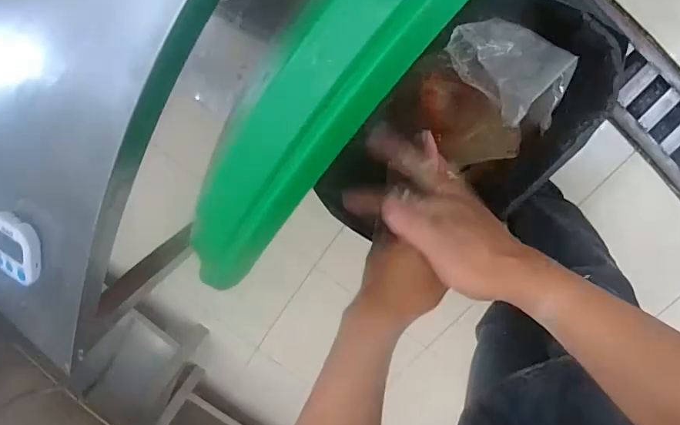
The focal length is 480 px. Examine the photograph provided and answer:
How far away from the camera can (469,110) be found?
65.5 cm

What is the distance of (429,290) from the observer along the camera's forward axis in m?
0.431

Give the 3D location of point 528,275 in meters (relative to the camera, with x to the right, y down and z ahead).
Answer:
(0.152, 0.048, 0.359)

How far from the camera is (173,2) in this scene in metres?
0.271

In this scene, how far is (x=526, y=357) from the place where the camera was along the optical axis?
0.656 meters

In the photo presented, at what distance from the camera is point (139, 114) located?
308mm

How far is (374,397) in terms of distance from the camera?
1.299 feet

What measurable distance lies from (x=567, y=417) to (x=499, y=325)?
0.970 ft

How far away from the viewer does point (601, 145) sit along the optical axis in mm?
923

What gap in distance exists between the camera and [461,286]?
372 millimetres

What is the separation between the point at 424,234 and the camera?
1.228 feet

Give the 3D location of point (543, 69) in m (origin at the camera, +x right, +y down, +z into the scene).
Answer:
(0.249, -0.198, 0.557)

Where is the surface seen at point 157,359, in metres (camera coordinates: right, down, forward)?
(-0.645, 0.462, 1.487)
